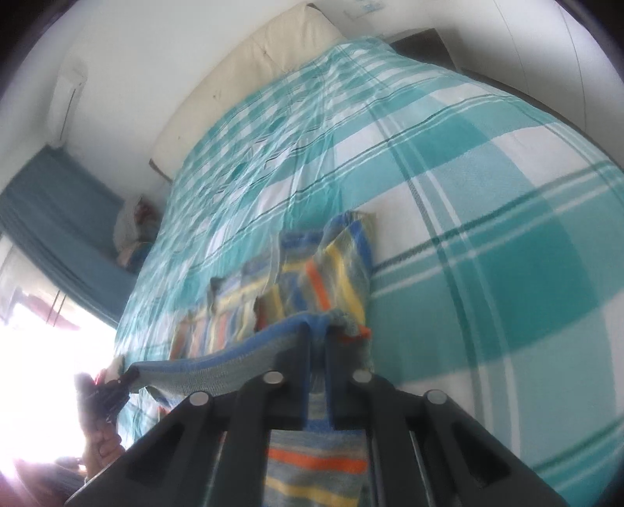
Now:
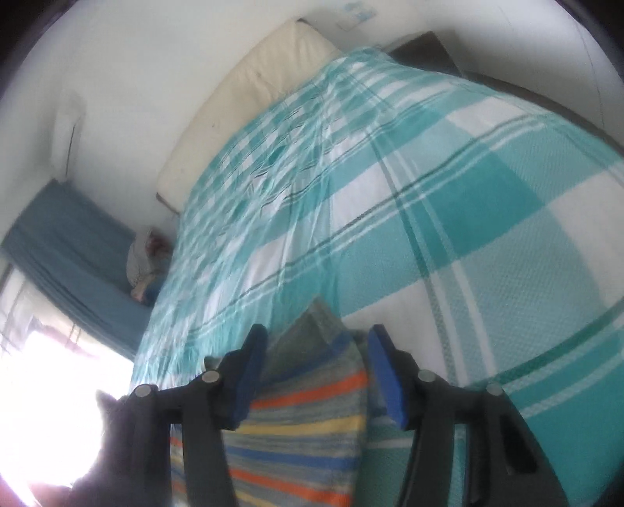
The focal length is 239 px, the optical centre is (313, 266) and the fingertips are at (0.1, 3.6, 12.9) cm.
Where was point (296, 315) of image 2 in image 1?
[305, 221]
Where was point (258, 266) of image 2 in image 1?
[267, 199]
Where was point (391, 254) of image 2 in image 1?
[384, 171]
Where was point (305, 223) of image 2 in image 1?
[311, 164]
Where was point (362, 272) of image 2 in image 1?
[362, 184]
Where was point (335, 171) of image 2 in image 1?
[338, 130]
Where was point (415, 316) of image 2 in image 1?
[402, 201]
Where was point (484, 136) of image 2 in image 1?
[454, 105]
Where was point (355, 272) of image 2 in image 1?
[357, 185]
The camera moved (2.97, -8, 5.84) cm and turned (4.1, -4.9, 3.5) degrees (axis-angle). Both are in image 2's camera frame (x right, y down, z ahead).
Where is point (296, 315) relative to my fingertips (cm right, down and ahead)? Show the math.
Same point in image 1: (305, 221)
Lens distortion: small
Without the rotation = (305, 221) rotated by (-4.1, 4.9, -3.5) degrees = (323, 238)
Parallax in y = 238 - 315 = -77 px
Pixels from centre = 238 - 266 = -28 px
Depth = (focal length · move down - pixels from centre · move ahead) / parallax = (239 · (-8) - (-28) · 5.84) / (-77) = (-1912 - (-163.52)) / (-77) = -1748.48 / (-77) = 22.7 cm
Right of the camera = (x - centre x) · depth / focal length = (296 - 313) · 22.7 / 239 = -1.6 cm
Down from the camera = (y - centre y) · depth / focal length = (315 - 266) · 22.7 / 239 = 4.7 cm
Offset = (right, down, depth) - fingertips = (-1.6, 4.7, 22.7) - (0.1, 3.6, 12.9) = (-1.7, 1.1, 9.8) cm
Between the fingers? no
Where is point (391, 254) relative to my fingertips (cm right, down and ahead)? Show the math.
Same point in image 1: (384, 171)
Lens distortion: too large to triangulate
Depth ≈ 17.4 cm
Right of the camera ≈ 5.9 cm
Down from the camera ≈ -0.9 cm
Offset = (right, down, depth) - fingertips = (5.9, -0.9, 17.4) - (0.1, 3.6, 12.9) = (5.8, -4.5, 4.5) cm
Between the fingers? no
